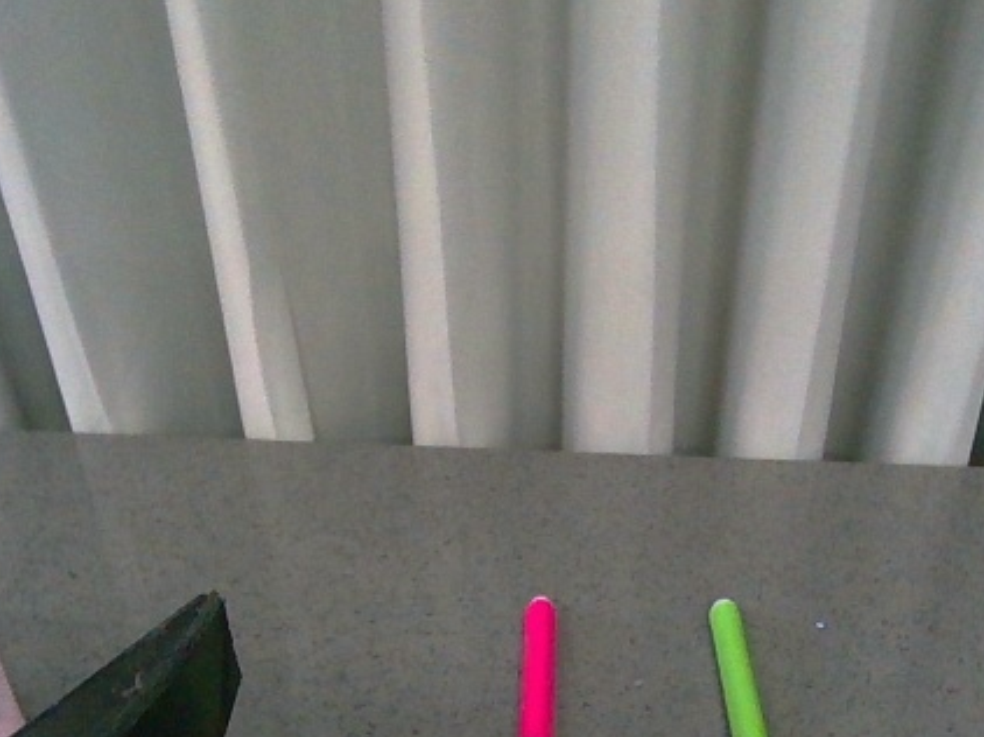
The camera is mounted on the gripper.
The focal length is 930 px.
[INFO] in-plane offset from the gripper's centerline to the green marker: 92 mm right, then 258 mm down
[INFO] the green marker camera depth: 426 mm
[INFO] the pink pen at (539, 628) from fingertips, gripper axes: 1 mm left, then 258 mm down, then 278 mm forward
